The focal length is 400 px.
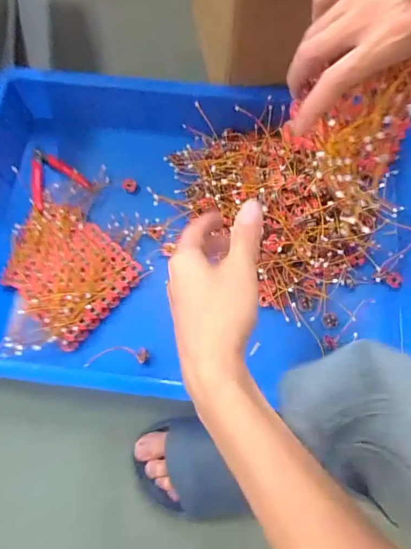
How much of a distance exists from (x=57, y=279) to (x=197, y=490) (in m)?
0.308

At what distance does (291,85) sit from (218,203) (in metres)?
0.241

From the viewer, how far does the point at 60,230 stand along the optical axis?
1.830 ft

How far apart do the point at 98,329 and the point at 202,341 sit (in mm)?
317

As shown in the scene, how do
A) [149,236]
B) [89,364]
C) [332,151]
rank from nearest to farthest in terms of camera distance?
[332,151] < [89,364] < [149,236]

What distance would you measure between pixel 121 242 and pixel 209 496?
332 mm

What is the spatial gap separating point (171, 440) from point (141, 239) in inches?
10.35

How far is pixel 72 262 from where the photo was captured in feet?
1.731

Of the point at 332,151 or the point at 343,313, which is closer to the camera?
the point at 332,151

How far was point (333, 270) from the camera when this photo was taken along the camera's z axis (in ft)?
1.787

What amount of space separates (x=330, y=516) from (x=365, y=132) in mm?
274

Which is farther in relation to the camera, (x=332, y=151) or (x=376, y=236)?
(x=376, y=236)

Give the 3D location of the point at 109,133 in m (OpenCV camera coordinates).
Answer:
(-0.146, -0.212, 0.595)

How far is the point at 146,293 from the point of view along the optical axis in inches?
21.60

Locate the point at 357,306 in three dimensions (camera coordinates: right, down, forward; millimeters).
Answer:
(199, 42, 531)

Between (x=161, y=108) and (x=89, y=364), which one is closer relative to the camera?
(x=89, y=364)

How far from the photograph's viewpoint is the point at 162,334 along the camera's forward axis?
533 mm

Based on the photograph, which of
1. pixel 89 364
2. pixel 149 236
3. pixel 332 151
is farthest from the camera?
pixel 149 236

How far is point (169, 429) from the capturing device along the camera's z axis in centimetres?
47.7

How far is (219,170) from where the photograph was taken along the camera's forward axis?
54.4 centimetres

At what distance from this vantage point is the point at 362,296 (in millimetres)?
549

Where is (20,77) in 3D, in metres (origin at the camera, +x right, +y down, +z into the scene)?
(-0.258, -0.275, 0.545)

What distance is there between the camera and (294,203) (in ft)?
1.685
